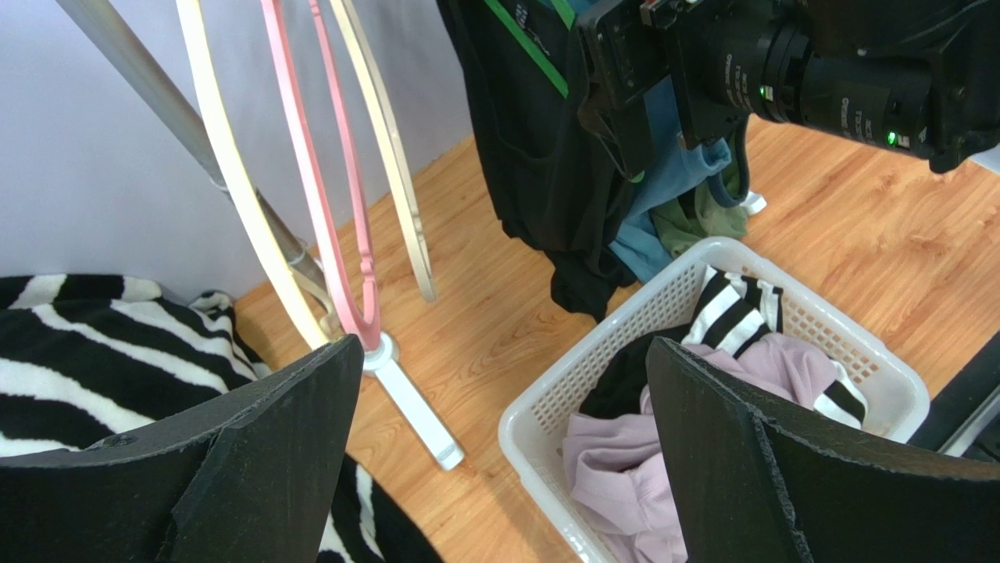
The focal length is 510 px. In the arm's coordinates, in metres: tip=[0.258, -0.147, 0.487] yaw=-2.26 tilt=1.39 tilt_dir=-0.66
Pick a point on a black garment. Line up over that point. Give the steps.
Black garment: pixel (612, 397)
Spot straight below the gripper: (574, 506)
Offset right in the image ≈ 0.047 m
Offset up in the image ≈ 0.116 m
Image right, in the arm's axes = (cos(yaw), sin(yaw)) = (cos(-2.26), sin(-2.26)) = (-0.636, -0.772)
Image up, in the arm's axes = (-sin(yaw), cos(yaw)) = (0.772, -0.636)
Move = offset right × image right + offset up × image up = 0.047 × (-0.636, -0.772) + 0.116 × (0.772, -0.636) = (0.060, -0.110) m
Target = tip + move = (0.258, -0.147) + (0.060, -0.110) = (0.318, -0.257) m
Distance to move = √(0.060² + (-0.110)²) = 0.125 m
Lined up to begin with (within 0.02 m)? 0.125 ≥ 0.02, so no
